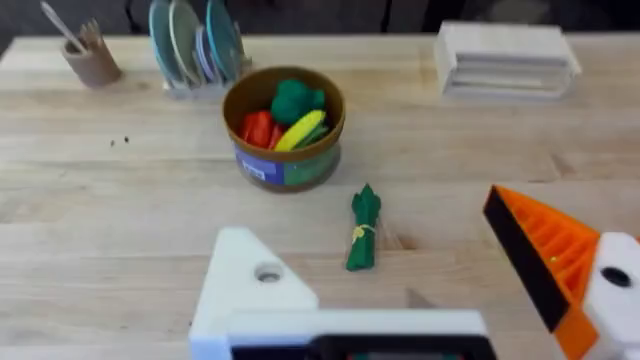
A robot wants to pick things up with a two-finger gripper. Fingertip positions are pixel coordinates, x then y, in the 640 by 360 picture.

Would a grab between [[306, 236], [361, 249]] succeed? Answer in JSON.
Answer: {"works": false, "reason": "finger_hits_object"}

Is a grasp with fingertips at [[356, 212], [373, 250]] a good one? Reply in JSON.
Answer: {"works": false, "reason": "too_narrow"}

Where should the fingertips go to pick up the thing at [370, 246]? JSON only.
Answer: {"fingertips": [[345, 228], [383, 233]]}

